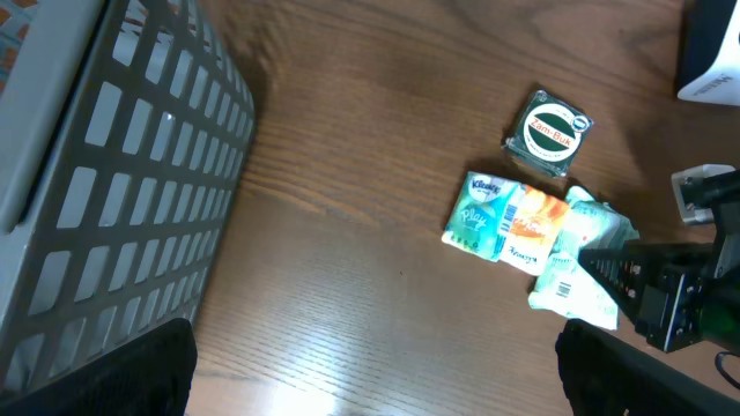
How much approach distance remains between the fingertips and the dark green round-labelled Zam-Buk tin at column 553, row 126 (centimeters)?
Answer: 28.6cm
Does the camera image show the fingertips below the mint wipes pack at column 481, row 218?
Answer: yes
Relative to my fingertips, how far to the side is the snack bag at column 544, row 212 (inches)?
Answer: 6.3in to the right
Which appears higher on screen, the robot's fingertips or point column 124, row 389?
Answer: the robot's fingertips
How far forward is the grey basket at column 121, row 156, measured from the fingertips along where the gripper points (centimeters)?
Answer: 9.8cm
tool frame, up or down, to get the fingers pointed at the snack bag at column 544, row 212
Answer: down
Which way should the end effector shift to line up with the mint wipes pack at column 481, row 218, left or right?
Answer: right
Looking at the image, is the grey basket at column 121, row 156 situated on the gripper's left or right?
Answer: left
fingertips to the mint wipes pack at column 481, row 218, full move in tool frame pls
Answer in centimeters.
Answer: 9.8cm to the right, 8.6cm down, 23.1cm forward
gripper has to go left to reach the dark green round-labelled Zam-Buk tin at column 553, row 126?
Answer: no
